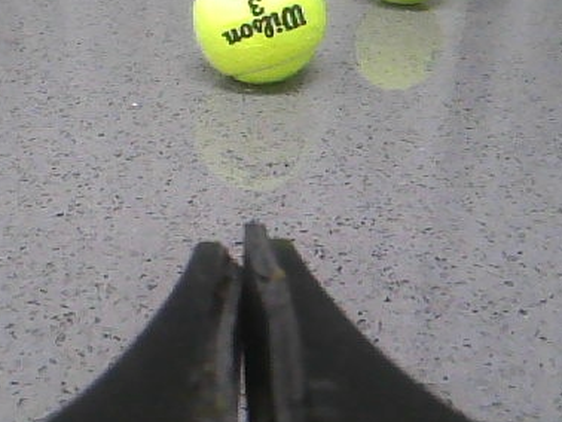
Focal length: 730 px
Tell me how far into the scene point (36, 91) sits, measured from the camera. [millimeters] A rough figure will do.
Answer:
Along the camera's viewing axis, point (36, 91) is 355 mm out.
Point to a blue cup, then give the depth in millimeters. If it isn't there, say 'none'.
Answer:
none
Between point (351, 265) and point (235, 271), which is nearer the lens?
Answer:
Weighing point (235, 271) against point (351, 265) for camera distance, the nearer is point (235, 271).
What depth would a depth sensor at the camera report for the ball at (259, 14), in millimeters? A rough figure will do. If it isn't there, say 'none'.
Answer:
From the look of it, the ball at (259, 14) is 337 mm from the camera.
